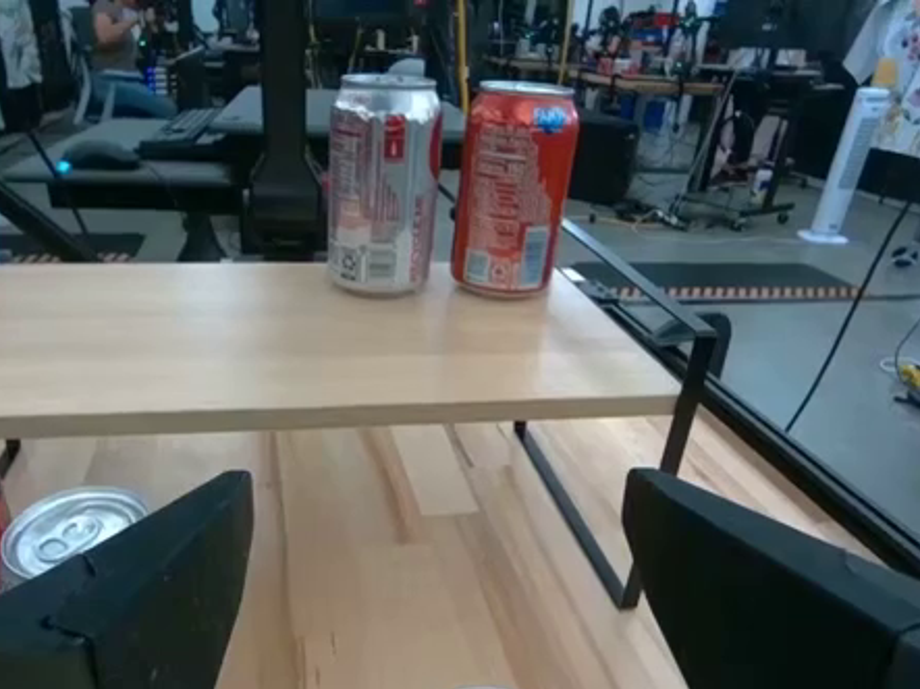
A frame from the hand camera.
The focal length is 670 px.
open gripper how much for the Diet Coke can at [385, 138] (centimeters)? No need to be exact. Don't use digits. six centimetres
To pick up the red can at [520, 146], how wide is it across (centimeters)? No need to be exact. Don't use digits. six centimetres
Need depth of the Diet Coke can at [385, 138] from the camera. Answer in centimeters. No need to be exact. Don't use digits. thirty-seven centimetres
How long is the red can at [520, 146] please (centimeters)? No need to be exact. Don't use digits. twelve centimetres
